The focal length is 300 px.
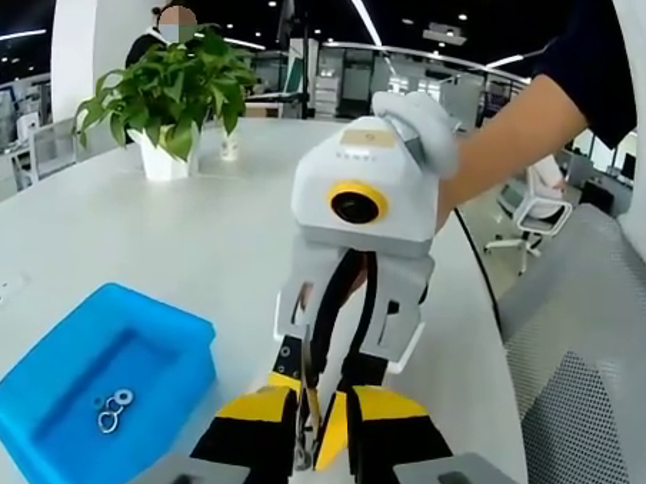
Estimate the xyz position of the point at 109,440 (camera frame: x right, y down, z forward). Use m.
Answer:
(-0.149, 0.137, 0.136)

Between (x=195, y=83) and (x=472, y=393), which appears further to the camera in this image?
(x=195, y=83)

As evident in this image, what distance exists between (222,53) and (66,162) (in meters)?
2.239

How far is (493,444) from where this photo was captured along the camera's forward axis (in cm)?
15.9

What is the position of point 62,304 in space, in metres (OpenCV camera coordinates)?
(-0.296, 0.068, 0.241)

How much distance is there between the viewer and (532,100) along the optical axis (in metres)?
0.201

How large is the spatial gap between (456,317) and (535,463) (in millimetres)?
175

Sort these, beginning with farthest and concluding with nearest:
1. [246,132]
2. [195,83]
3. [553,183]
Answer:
[553,183], [246,132], [195,83]

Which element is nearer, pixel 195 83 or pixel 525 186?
pixel 195 83

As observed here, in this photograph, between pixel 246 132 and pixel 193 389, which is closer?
pixel 193 389

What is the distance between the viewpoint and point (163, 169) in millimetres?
588

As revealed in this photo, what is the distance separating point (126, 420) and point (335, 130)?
1370 mm

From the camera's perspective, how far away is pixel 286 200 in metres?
0.533

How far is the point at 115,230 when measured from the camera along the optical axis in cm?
39.7

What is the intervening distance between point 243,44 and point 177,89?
18.223ft

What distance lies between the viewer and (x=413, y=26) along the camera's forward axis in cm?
437.4

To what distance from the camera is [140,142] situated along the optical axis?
1.821 feet

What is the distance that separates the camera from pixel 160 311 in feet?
0.647

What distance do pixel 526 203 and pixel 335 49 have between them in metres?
5.073

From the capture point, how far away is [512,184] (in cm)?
174.1

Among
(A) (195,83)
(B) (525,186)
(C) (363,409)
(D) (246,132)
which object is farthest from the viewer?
(B) (525,186)

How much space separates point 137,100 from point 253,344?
0.496 metres

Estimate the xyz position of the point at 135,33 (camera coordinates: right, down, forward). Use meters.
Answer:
(-1.933, -2.205, 2.114)
